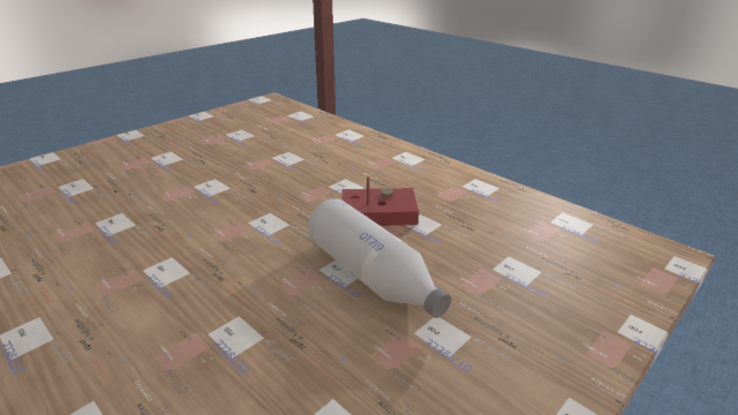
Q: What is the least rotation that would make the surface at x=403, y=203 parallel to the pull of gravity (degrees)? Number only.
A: 90
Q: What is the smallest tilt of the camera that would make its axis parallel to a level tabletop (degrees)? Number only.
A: 31
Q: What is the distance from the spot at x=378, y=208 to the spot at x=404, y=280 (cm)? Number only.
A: 21
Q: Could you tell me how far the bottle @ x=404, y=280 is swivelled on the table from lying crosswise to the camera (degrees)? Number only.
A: 52
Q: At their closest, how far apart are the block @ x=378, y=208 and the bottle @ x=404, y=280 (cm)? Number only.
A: 2
